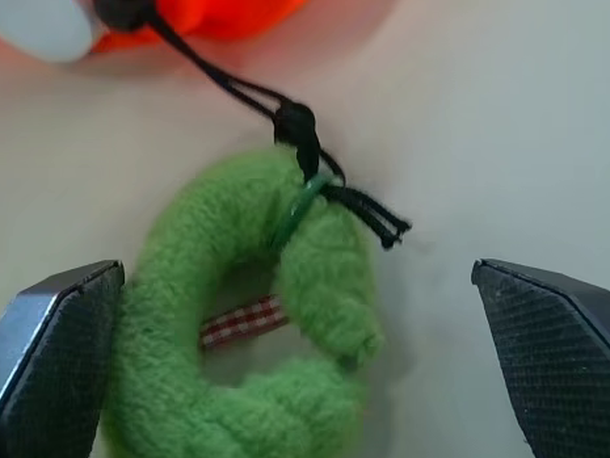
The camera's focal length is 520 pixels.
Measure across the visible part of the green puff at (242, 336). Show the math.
True size: about 4.3 cm
Opposite edges: (122, 302), (351, 368)
Apparent size = sqrt((351 - 122)^2 + (368 - 302)^2) = 238 px
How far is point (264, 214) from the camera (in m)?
0.10
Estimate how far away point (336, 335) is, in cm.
9.2
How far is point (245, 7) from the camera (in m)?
0.14
